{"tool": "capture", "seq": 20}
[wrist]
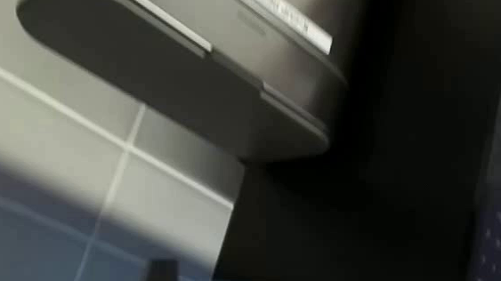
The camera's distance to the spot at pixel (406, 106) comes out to 49.8cm.
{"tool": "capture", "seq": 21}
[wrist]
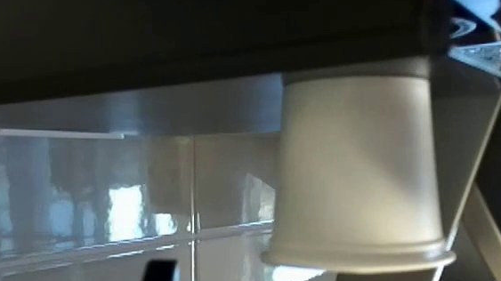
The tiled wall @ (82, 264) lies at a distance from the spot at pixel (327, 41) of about 41.6cm.
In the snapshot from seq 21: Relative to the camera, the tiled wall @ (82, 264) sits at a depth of 51.1cm.
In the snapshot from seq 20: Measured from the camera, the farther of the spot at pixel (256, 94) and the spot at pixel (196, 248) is the spot at pixel (196, 248).
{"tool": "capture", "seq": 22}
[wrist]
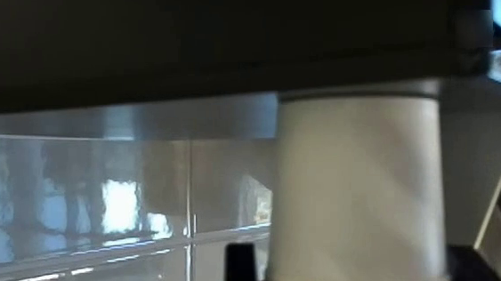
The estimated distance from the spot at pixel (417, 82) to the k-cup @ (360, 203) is 3.0cm.
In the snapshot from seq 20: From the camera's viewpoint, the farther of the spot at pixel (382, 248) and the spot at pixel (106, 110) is the spot at pixel (106, 110).
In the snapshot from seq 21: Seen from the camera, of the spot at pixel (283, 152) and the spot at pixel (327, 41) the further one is the spot at pixel (283, 152).
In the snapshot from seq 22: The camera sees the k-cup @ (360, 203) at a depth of 14.0cm.
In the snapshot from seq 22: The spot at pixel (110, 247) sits 52.9cm from the camera.
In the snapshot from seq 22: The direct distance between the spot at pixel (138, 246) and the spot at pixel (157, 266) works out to 3.2cm.
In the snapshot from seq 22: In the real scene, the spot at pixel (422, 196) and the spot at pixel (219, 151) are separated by 51.7cm, point to point.
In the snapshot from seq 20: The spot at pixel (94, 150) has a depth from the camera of 61.7cm.
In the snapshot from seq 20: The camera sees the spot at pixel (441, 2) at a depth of 52.4cm.
